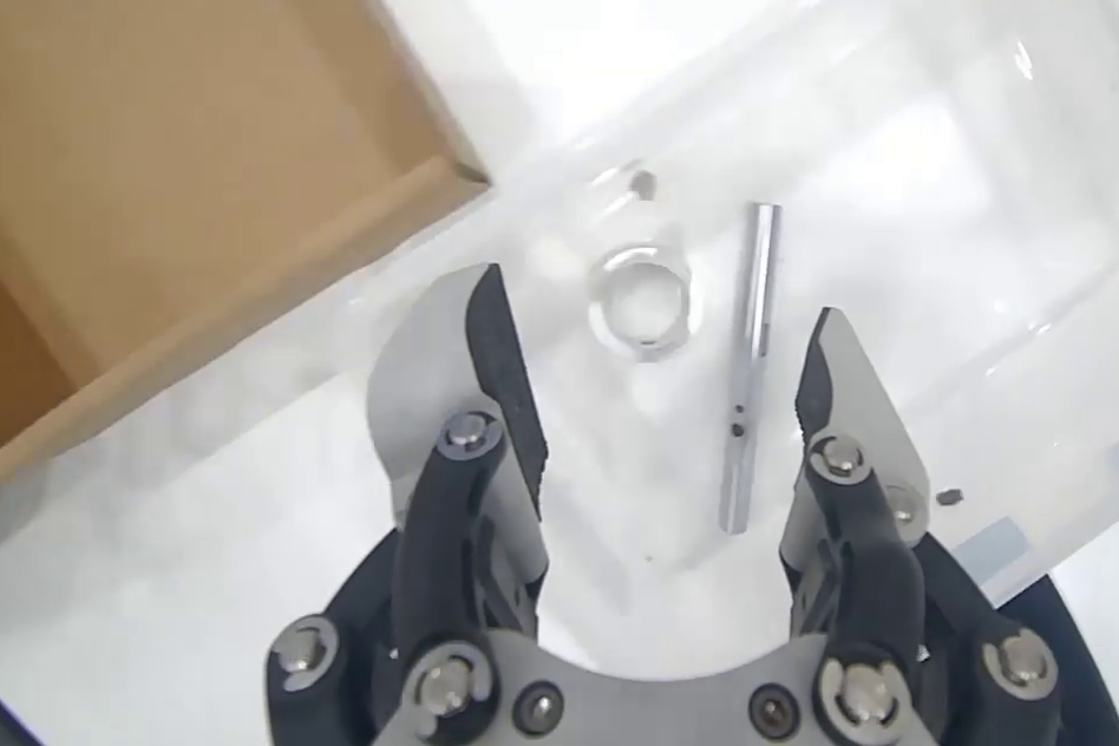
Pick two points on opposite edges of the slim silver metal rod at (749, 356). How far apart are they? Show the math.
True size ~ 15.6 cm
Edges: (732, 534), (765, 203)
Size in the image = sqrt((765 - 732)**2 + (534 - 203)**2) = 333 px
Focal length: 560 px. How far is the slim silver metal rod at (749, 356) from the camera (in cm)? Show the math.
Distance from the camera = focal length * true size / size in the image = 560 * 15.6 / 333 = 26.2 cm
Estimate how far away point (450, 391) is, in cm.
10.2
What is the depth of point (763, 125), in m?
0.245
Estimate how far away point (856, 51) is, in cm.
24.3
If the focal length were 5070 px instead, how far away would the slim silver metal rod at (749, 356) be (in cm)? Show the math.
Distance from the camera = focal length * true size / size in the image = 5070 * 15.6 / 333 = 237.5 cm
